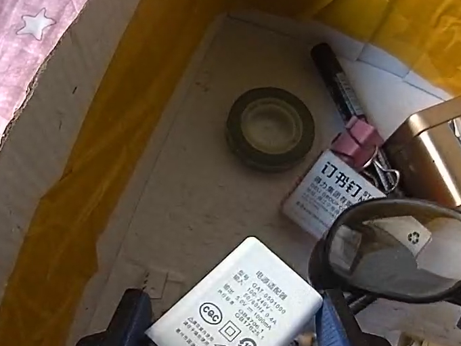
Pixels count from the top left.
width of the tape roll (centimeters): 4.8
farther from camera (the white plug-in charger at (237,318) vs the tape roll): tape roll
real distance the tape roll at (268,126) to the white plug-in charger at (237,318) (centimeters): 13.4
